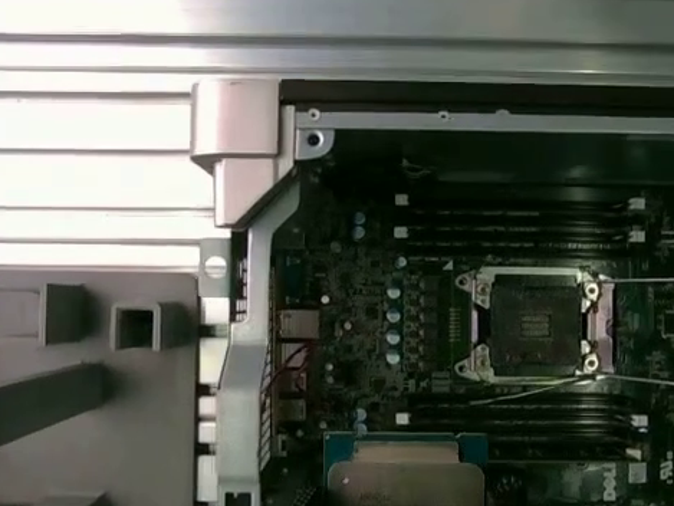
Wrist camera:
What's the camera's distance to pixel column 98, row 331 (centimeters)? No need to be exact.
39
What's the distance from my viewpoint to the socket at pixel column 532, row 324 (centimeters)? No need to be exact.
36
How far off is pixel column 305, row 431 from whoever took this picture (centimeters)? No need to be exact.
35
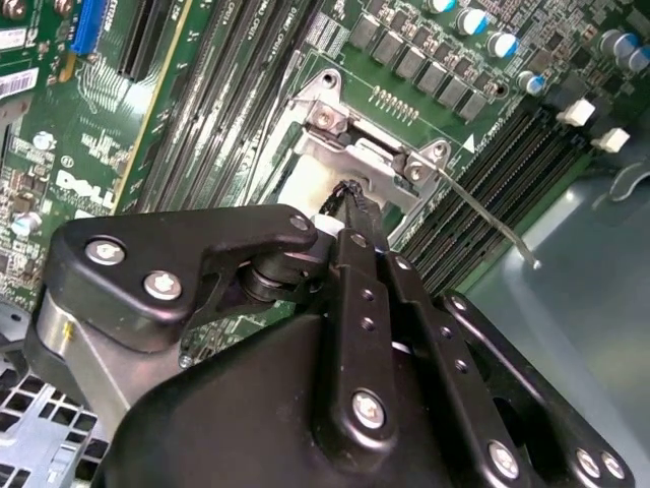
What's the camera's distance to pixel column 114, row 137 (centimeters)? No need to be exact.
17
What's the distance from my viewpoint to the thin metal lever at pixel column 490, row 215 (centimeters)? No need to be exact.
19
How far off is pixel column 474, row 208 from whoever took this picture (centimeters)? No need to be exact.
19
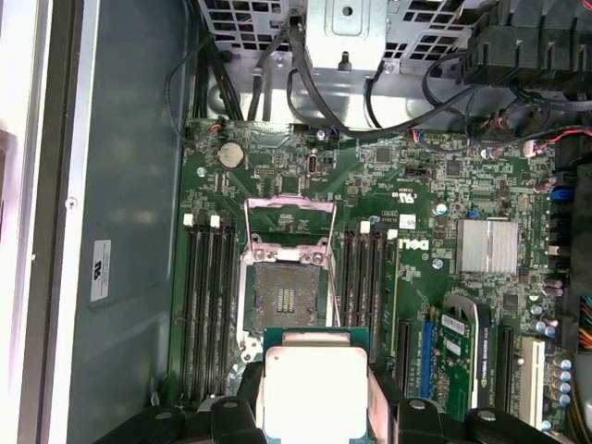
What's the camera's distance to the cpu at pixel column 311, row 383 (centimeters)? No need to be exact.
15
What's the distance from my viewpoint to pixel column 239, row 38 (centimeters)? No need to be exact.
29
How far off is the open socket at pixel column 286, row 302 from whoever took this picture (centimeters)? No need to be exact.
29
